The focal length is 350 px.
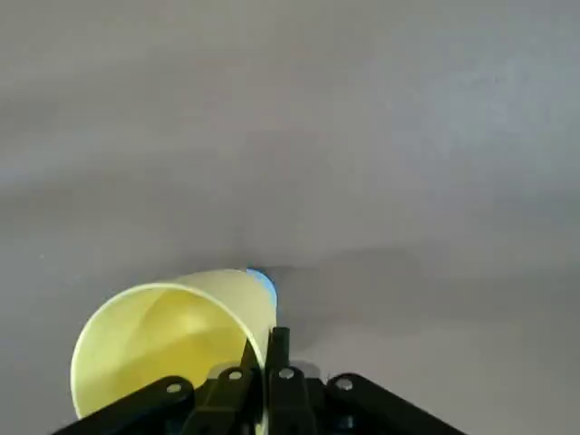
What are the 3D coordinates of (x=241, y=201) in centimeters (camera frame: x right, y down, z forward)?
(-4.6, -1.6, 32.3)

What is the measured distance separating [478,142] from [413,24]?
114 millimetres

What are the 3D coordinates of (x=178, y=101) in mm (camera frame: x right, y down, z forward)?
(-105, -109, 323)

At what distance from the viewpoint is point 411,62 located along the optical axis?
0.965 ft

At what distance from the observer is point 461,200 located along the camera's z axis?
297mm

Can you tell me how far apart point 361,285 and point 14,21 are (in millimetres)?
414

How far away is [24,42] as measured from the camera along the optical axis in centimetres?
33.9

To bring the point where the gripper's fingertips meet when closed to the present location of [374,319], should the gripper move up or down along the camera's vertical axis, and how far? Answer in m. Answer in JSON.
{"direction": "down", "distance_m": 0.036}

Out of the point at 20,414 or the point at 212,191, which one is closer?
the point at 212,191

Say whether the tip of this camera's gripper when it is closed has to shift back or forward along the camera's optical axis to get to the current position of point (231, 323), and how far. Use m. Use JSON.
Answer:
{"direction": "forward", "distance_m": 0.044}

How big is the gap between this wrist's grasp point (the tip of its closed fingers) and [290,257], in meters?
0.166

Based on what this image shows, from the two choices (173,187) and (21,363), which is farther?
(21,363)

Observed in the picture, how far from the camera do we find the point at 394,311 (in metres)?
0.312

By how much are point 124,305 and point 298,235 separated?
0.185 m

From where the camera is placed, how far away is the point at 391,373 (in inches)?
12.46

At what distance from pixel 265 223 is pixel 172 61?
0.172 meters

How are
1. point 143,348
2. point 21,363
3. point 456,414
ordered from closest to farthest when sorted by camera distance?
point 143,348 → point 456,414 → point 21,363

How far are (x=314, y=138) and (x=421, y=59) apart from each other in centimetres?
11.1

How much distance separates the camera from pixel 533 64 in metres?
0.282

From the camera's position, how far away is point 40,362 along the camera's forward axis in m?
0.365

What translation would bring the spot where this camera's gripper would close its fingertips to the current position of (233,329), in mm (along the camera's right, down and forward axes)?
(-24, 8, 44)

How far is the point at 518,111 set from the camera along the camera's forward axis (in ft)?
0.938

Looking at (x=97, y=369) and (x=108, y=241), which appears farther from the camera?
(x=108, y=241)

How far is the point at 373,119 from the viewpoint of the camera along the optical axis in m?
0.302

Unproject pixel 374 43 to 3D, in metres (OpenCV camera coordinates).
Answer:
(0.071, -0.150, 0.297)

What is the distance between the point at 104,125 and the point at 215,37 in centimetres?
13.5

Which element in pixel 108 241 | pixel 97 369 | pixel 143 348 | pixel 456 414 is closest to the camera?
pixel 97 369
